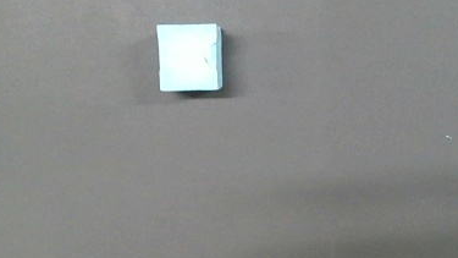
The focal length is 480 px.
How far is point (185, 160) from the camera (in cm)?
54.3
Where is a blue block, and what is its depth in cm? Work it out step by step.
Pixel: (191, 58)
Opposite edges: (189, 25), (191, 91)
Size in the image = √((191 - 189)² + (91 - 25)²) = 66 px
Physical size ≈ 6.3 cm
Depth = focal length × physical size / size in the image = 480 × 6.3 / 66 = 45.8 cm
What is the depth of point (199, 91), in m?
0.523
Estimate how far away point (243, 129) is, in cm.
53.4
